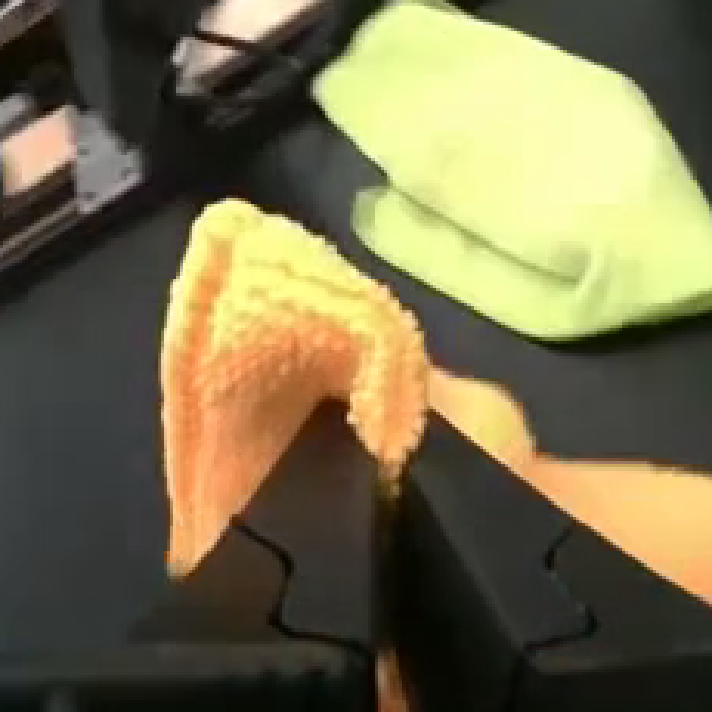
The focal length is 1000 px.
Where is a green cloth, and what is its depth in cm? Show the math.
Pixel: (540, 215)
Edges: (473, 306), (593, 65)
Size in the image = √((593 − 473)² + (306 − 65)²) = 269 px
Actual size ≈ 13.7 cm
Distance = focal length × actual size ÷ size in the image = 1000 × 13.7 ÷ 269 = 50.9 cm
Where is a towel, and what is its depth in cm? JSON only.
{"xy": [292, 338], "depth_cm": 10.1}
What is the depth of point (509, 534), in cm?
7.3
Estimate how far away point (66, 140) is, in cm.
77.7
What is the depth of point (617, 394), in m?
0.442
